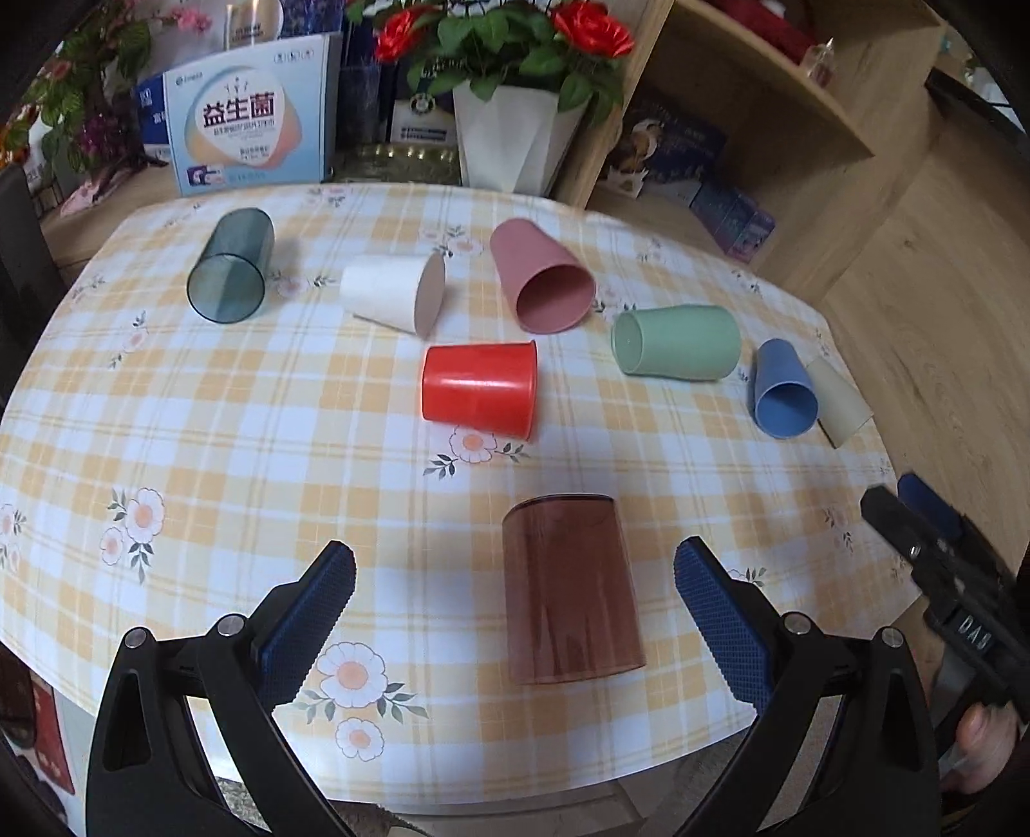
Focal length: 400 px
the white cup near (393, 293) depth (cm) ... 24.8
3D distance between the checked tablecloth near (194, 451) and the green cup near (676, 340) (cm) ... 36.7
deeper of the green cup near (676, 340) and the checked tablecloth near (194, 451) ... green cup
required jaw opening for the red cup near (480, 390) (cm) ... 6.7
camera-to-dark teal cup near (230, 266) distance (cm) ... 21.9
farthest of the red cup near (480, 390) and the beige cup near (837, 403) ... beige cup
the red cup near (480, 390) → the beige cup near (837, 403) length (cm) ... 42.3
